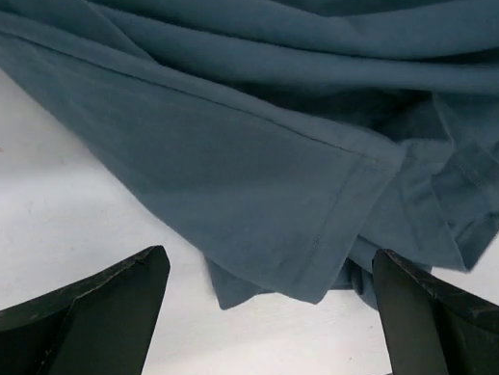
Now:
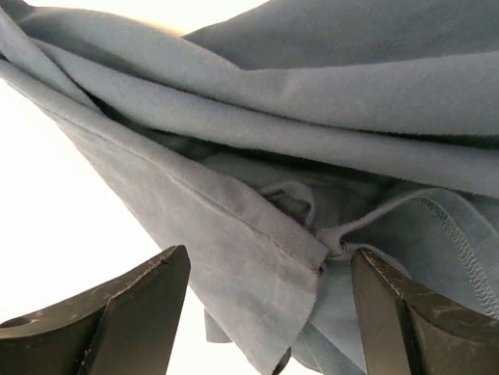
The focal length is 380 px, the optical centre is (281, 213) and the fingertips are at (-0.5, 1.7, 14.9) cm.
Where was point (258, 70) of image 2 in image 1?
[334, 19]
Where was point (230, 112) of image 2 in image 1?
[314, 57]
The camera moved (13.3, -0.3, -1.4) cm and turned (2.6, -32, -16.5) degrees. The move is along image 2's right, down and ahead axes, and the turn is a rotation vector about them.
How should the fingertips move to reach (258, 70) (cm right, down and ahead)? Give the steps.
In image 1: (334, 19)
Lens distortion: small
Without the rotation = (334, 19) rotated by (-2.6, 32, 16.5) degrees = (669, 45)
Shift in x = 669 - 258 = 411 px
Pixels from centre = 669 - 281 = 388 px
Depth = (focal length * move right - pixels from centre * move ahead) / shift = (380 * 13.3 - 388 * (-1.4)) / 411 = (5054 - (-543.2)) / 411 = 5597.2 / 411 = 13.6 cm
Right of the camera = (x - centre x) * depth / focal length = (258 - 281) * 13.6 / 380 = -0.8 cm
Down from the camera = (y - centre y) * depth / focal length = (70 - 213) * 13.6 / 380 = -5.1 cm
From the fingertips = (right, down, depth) - fingertips = (-0.8, -5.1, 13.6) - (-0.5, 1.7, 14.9) = (-0.3, -6.8, -1.3) cm
Is that point where the fingertips would close? no
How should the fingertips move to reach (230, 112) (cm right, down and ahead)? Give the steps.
In image 1: (314, 57)
Lens distortion: small
Without the rotation = (314, 57) rotated by (-2.6, 32, 16.5) degrees = (620, 92)
Shift in x = 620 - 230 = 390 px
Pixels from centre = 620 - 281 = 339 px
Depth = (focal length * move right - pixels from centre * move ahead) / shift = (380 * 13.3 - 339 * (-1.4)) / 390 = (5054 - (-474.6)) / 390 = 5528.6 / 390 = 14.2 cm
Right of the camera = (x - centre x) * depth / focal length = (230 - 281) * 14.2 / 380 = -1.9 cm
Down from the camera = (y - centre y) * depth / focal length = (112 - 213) * 14.2 / 380 = -3.8 cm
From the fingertips = (right, down, depth) - fingertips = (-1.9, -3.8, 14.2) - (-0.5, 1.7, 14.9) = (-1.4, -5.5, -0.7) cm
Is that point where the fingertips would close? no
